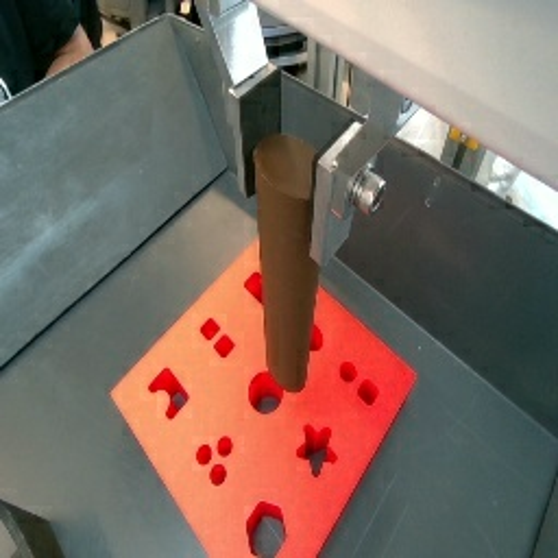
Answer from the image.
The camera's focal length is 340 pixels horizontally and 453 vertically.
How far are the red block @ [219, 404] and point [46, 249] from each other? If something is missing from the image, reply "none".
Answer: about 29.9 cm
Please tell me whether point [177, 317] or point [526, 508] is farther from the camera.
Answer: point [177, 317]
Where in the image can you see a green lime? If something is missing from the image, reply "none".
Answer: none
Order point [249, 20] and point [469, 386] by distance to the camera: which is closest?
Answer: point [249, 20]
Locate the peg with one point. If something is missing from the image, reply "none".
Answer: [286, 262]
